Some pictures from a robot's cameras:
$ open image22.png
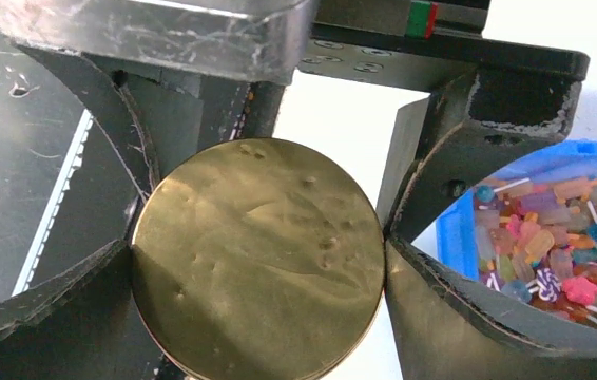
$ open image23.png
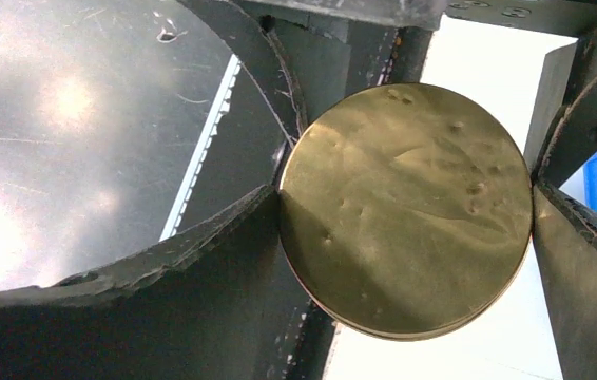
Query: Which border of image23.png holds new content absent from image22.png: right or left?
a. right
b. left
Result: b.
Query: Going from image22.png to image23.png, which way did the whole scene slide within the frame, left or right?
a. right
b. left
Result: a.
